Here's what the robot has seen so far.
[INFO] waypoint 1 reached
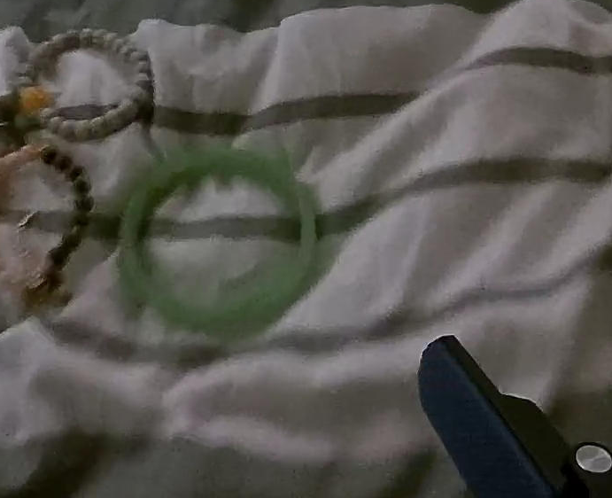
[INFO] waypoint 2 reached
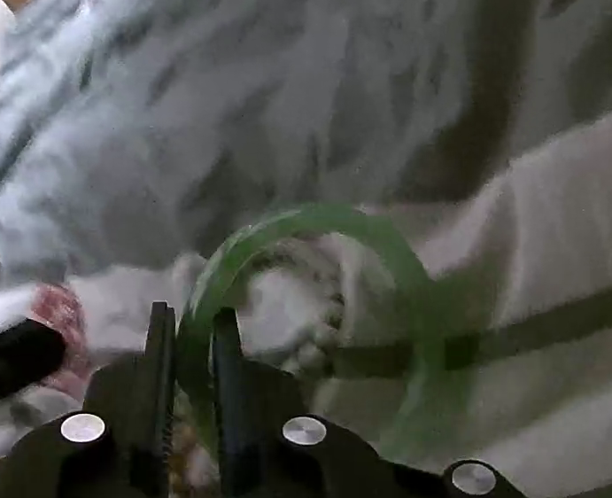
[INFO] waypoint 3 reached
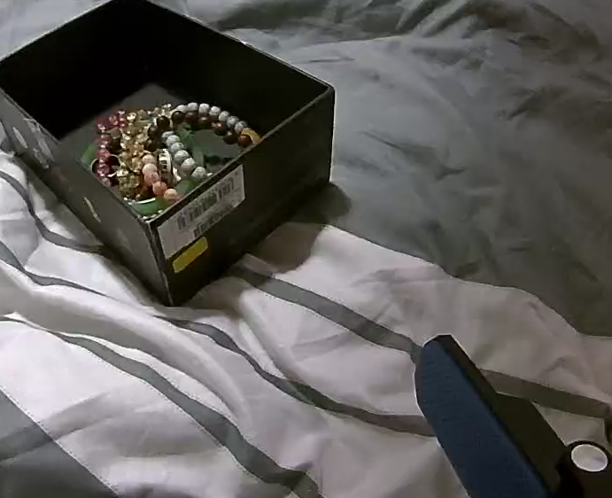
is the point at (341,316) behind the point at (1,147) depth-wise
no
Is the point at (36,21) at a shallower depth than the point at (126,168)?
no
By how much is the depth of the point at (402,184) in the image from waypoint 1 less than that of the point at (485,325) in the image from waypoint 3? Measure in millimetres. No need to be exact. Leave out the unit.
68
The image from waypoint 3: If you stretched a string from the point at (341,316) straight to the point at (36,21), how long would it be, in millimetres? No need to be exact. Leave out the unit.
322
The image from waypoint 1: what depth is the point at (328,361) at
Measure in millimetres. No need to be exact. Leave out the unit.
178
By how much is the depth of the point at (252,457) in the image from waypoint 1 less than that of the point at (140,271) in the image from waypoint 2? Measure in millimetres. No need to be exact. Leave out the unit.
87
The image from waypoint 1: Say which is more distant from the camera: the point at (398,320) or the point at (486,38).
point at (486,38)
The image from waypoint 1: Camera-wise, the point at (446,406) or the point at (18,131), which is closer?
point at (446,406)
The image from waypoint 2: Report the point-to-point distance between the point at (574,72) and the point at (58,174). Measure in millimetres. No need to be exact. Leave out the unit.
305
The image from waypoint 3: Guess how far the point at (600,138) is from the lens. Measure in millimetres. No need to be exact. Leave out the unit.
361
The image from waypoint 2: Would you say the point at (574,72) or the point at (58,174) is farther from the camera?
point at (58,174)
